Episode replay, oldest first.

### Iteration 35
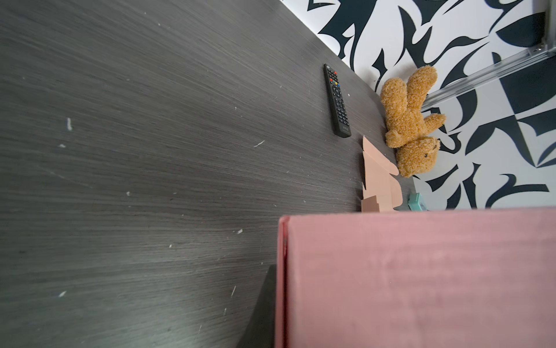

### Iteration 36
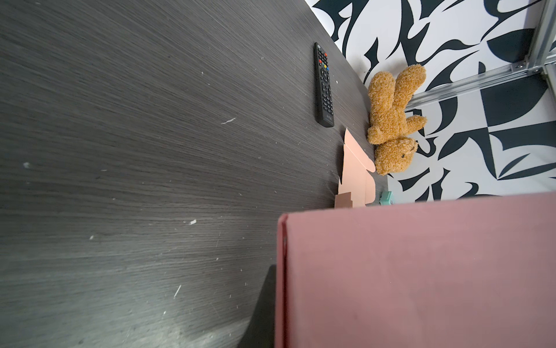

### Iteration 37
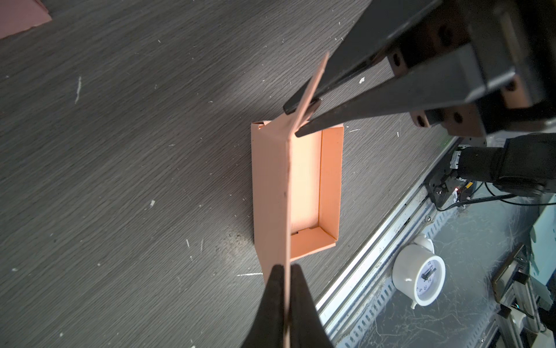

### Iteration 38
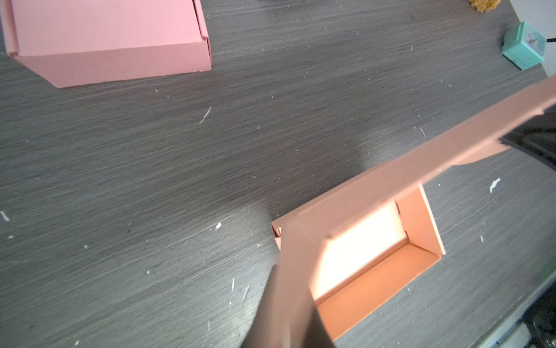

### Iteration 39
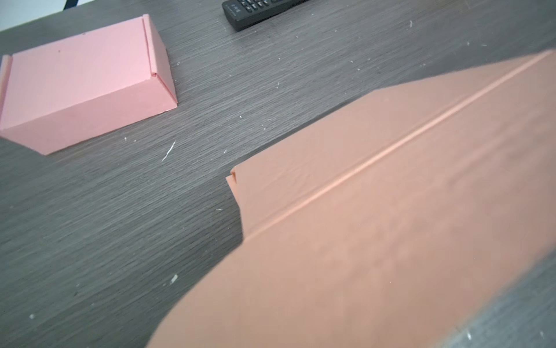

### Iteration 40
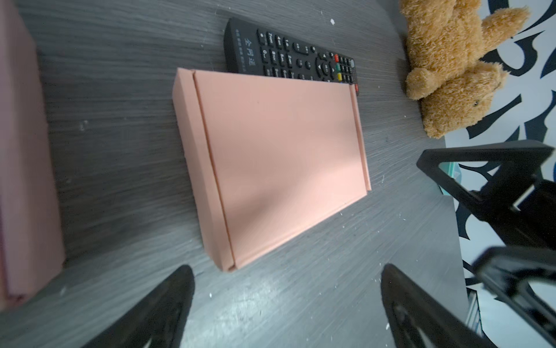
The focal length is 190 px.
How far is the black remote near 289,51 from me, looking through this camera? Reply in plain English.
Depth: 17.2cm.
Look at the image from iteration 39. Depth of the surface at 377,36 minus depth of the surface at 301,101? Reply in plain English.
The surface at 377,36 is 3.5cm farther back.
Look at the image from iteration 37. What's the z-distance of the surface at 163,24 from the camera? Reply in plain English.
It's roughly 19.8cm from the lens.
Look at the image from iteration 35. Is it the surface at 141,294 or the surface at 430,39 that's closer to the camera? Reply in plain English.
It's the surface at 141,294.
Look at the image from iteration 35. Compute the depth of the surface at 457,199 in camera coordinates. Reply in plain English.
About 66.5cm from the camera.
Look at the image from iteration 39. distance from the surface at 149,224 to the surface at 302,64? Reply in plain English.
Approximately 23.5cm.
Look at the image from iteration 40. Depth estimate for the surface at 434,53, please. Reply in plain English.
Roughly 33.4cm.
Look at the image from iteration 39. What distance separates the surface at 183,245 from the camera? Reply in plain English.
Roughly 17.1cm from the viewpoint.
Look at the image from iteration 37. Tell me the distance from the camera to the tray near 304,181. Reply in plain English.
Approximately 26.8cm.
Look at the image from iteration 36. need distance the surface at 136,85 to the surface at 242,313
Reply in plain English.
About 24.6cm apart.
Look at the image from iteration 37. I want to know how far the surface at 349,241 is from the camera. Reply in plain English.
Maybe 32.3cm.
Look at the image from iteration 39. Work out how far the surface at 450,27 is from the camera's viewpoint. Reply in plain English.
It's about 25.7cm away.
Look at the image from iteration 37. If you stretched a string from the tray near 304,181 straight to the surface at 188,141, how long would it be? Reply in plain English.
Around 15.1cm.
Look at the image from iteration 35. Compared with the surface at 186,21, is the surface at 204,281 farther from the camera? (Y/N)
N.
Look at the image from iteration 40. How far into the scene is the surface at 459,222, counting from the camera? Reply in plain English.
About 54.8cm from the camera.
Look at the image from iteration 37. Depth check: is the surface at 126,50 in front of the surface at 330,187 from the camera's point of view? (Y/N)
Y.
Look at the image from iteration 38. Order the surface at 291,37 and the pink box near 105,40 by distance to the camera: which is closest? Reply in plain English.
The pink box near 105,40 is closer.
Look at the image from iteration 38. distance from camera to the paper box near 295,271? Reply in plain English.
Roughly 8.7cm from the viewpoint.
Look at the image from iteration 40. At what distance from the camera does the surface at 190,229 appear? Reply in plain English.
I'd say 13.2cm.
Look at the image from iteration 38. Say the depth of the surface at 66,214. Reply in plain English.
Depth: 17.9cm.
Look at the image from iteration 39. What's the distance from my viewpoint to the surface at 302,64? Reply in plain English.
24.6cm or so.
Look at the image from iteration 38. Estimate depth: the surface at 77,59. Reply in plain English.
17.2cm from the camera.
